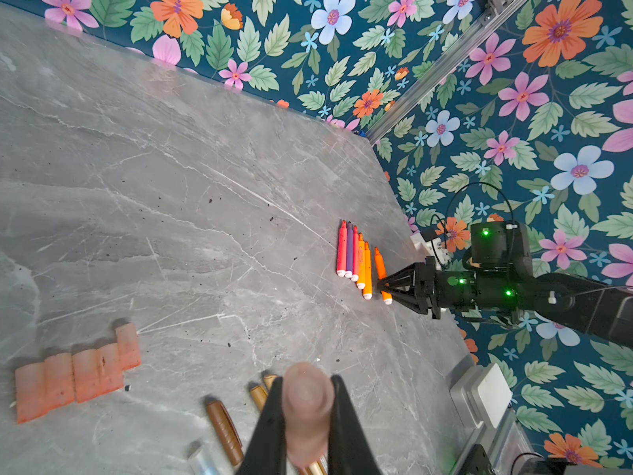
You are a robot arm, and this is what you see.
[INFO] d(the surface at [257, 409], the loose caps at pixel [77, 373]): 169 mm
[INFO] point-to-point distance the surface at [127, 99]–the surface at [246, 107]: 204 mm
[INFO] less depth (the pen cap at pixel [308, 406] vs the loose caps at pixel [77, 373]): The pen cap
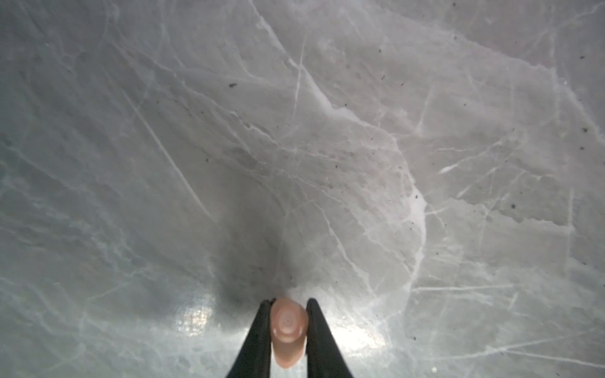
[INFO] d(the surface at [330, 236], the surface at [219, 318]): 67 mm
[INFO] point-to-point distance the surface at [348, 123]–the stubby translucent pink cap at pixel [287, 326]: 91 mm
[INFO] less depth (the stubby translucent pink cap at pixel [287, 326] vs the surface at [348, 123]): The stubby translucent pink cap at pixel [287, 326]
